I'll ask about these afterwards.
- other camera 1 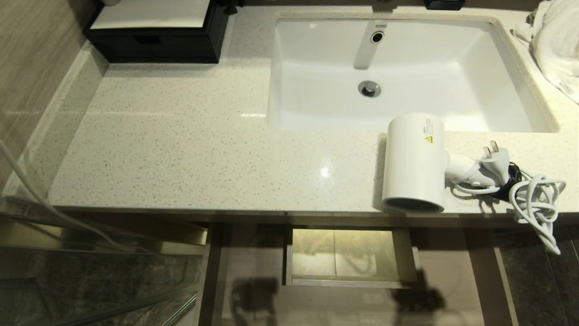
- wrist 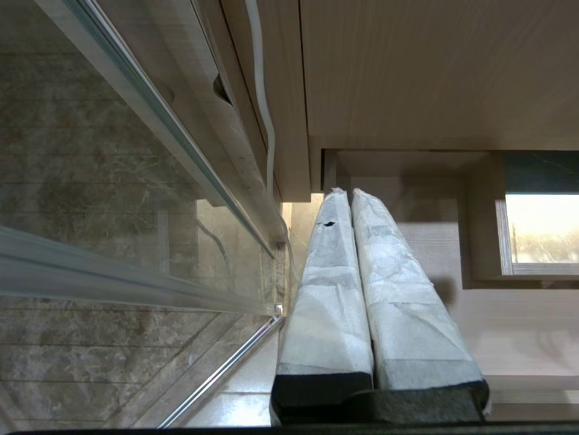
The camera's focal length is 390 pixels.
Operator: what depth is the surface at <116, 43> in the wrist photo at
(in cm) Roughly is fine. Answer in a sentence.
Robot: The camera's distance to the surface at <116, 43> in the wrist photo comes out to 21 cm.
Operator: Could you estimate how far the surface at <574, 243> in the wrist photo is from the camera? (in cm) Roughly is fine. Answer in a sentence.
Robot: By my estimate, the surface at <574, 243> in the wrist photo is 65 cm from the camera.
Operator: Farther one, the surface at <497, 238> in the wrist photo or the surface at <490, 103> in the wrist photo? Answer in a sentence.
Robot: Of the surface at <497, 238> in the wrist photo and the surface at <490, 103> in the wrist photo, the one with the larger depth is the surface at <497, 238> in the wrist photo.
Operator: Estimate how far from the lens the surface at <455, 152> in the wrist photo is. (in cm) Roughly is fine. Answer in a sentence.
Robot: The surface at <455, 152> in the wrist photo has a depth from the camera of 58 cm.
